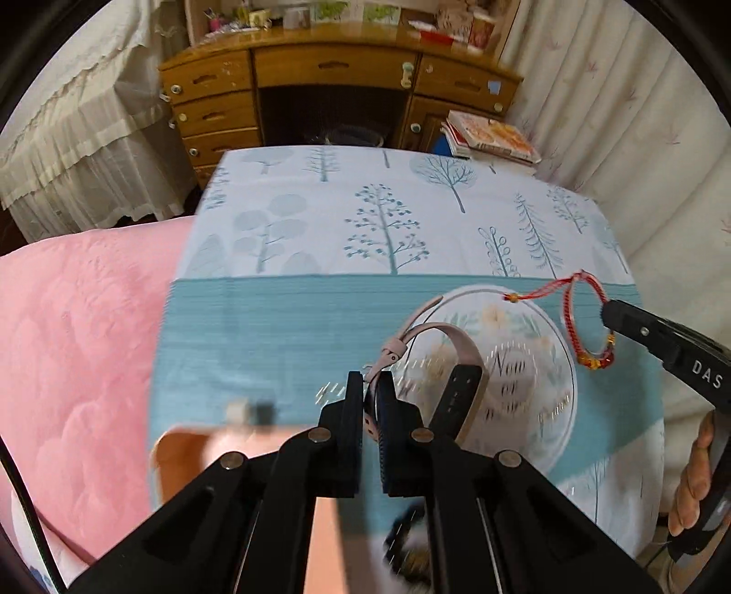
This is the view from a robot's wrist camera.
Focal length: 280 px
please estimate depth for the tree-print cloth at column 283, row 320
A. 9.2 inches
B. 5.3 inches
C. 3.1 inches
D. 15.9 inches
A
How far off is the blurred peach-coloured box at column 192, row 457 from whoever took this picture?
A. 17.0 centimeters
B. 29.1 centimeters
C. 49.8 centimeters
A
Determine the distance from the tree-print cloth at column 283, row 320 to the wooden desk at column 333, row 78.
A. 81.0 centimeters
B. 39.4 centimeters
A
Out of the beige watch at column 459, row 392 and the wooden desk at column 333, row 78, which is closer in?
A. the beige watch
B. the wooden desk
A
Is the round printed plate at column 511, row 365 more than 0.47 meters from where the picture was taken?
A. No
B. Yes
A
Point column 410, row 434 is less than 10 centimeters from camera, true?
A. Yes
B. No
A
